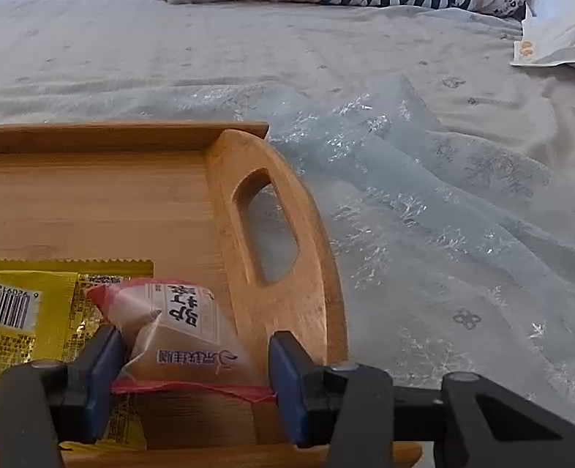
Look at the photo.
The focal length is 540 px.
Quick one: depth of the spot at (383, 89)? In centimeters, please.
Roughly 36.5 cm.
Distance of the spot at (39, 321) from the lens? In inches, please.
Roughly 6.8 in.
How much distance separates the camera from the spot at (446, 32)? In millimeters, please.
Roughly 905 mm.
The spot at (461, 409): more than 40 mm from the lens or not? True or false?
True.
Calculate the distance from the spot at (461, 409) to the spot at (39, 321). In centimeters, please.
Roughly 14.4 cm.
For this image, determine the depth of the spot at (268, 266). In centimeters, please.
Roughly 23.7 cm.
